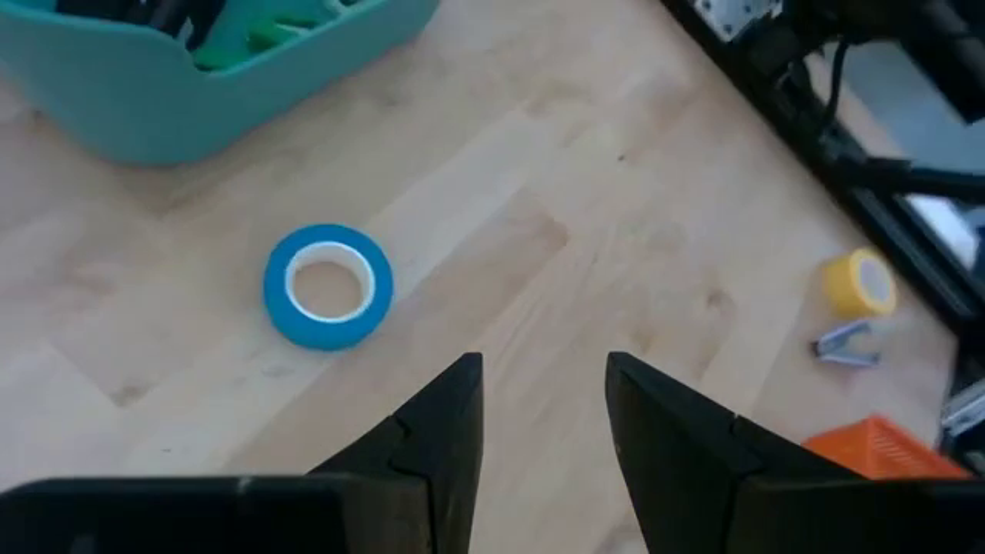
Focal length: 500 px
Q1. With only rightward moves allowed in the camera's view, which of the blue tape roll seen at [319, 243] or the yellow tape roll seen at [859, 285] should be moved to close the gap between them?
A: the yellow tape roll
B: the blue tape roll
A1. B

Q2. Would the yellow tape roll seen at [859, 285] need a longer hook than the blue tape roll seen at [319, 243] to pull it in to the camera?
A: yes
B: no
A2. A

